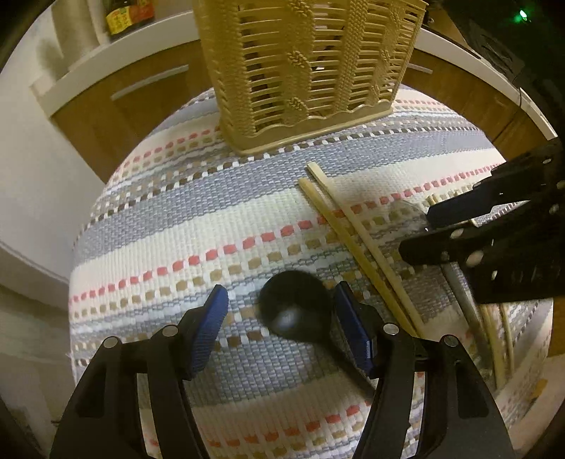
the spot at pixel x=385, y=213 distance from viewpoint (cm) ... 14.8
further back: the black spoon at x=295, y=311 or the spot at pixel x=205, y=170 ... spot at pixel x=205, y=170
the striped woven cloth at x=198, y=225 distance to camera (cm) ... 14.6
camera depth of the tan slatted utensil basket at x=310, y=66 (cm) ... 11.3
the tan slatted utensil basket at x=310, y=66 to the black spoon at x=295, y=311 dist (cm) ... 15.3
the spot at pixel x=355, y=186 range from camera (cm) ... 15.7
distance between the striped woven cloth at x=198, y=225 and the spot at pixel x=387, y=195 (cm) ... 14.4
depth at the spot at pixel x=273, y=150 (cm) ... 17.2
